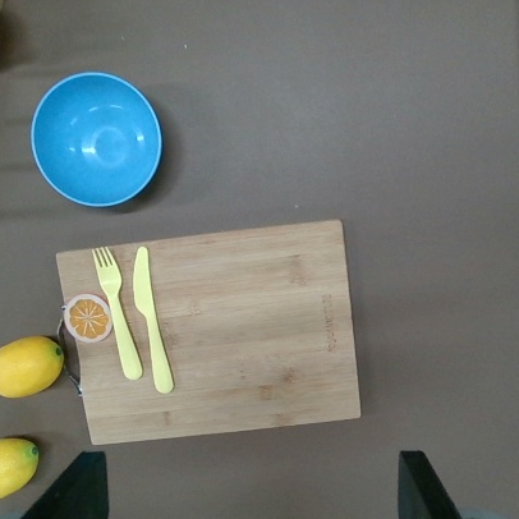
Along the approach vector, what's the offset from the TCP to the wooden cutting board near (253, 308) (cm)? Still 41.3 centimeters.
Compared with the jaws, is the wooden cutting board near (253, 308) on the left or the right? The answer is left.
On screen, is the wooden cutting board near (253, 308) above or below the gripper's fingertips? The wooden cutting board near (253, 308) appears above the gripper's fingertips in the photo.
